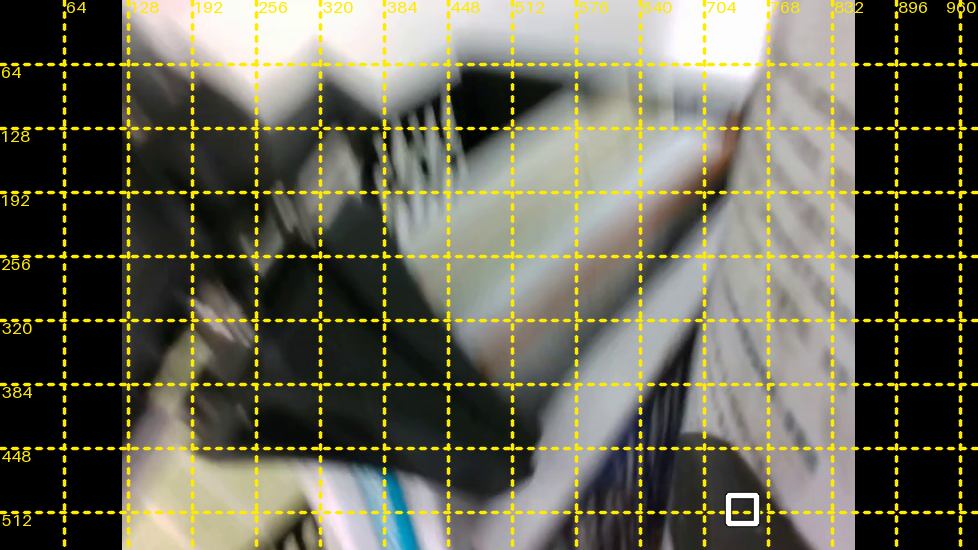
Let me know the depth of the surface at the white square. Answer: 85 millimeters
